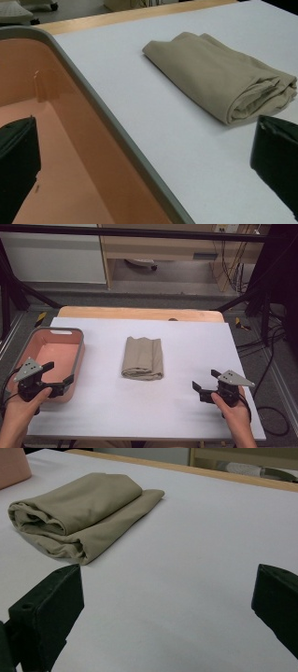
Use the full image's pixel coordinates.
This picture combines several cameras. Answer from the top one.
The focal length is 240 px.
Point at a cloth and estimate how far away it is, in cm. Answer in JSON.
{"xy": [222, 76], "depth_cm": 29.0}
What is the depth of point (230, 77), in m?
0.285
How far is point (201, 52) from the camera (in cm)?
33.0
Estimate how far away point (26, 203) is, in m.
0.199
